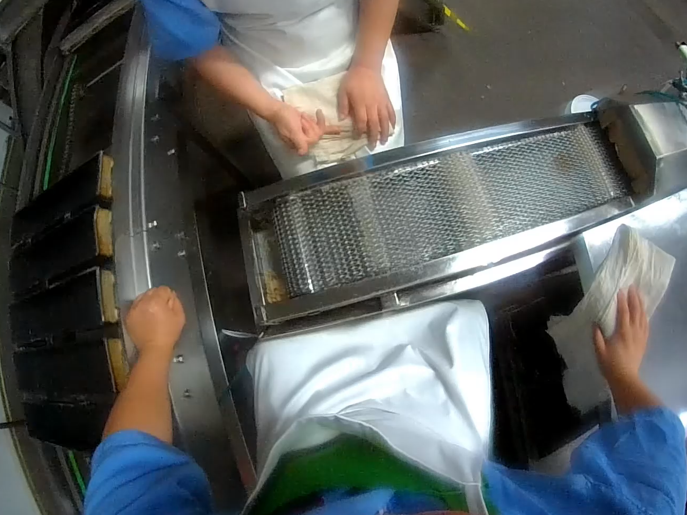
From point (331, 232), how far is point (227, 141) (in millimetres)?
605

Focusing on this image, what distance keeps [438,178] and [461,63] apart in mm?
1373

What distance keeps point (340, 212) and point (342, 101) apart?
0.26m

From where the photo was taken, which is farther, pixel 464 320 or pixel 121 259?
pixel 464 320

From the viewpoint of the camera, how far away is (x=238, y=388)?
37.97 inches

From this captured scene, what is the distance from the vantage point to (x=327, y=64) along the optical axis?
0.57 m

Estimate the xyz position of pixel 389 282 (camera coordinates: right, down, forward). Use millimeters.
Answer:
(66, 36, 465)

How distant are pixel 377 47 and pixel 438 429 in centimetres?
67.3

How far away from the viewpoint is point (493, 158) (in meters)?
0.47

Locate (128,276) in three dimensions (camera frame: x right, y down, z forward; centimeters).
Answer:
(-34.0, 3.3, 43.3)

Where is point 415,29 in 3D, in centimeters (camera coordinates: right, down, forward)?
(42.8, -121.4, 140.2)

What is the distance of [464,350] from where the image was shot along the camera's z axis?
53.5cm

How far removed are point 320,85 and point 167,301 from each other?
50.7cm

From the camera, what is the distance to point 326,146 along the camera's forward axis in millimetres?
625

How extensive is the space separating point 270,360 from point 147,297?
10.84 inches

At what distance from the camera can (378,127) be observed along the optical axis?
0.60 meters

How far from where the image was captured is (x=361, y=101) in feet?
1.89

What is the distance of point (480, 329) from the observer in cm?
58.1

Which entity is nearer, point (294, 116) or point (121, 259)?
point (121, 259)

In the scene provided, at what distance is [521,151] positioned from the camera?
464 millimetres
